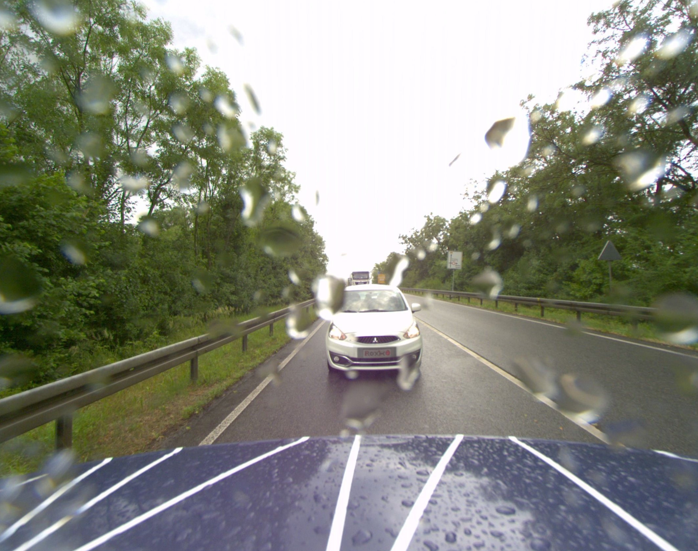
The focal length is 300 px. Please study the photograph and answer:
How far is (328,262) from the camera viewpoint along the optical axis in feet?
181

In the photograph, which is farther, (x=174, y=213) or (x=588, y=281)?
(x=588, y=281)

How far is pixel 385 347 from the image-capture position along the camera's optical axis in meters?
4.77

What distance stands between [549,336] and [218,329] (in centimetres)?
1082

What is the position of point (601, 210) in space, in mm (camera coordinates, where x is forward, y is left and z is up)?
(15455, -13304, 3413)

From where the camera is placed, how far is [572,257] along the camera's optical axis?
15.6 metres

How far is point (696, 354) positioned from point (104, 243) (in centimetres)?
1352

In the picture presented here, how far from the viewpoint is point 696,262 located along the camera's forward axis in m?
8.18

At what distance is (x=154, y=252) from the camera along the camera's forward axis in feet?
30.7

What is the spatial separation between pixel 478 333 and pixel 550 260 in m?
10.4

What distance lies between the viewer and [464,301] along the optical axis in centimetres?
2242

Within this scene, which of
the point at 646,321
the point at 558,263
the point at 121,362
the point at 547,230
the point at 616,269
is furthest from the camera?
the point at 547,230

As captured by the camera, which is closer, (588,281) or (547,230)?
(588,281)

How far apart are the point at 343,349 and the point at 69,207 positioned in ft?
20.4

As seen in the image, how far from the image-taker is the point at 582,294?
39.6 feet

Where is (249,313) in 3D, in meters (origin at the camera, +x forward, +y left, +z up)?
(15.38, 5.04, -1.95)

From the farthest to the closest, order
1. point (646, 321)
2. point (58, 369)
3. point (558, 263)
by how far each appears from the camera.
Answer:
point (558, 263), point (646, 321), point (58, 369)

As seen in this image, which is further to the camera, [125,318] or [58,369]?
[125,318]

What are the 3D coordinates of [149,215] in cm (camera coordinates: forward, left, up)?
(981, 631, 187)

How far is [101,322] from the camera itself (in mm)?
6867

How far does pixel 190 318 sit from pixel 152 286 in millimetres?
1637

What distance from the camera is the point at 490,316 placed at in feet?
42.2

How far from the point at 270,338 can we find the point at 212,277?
18.6ft
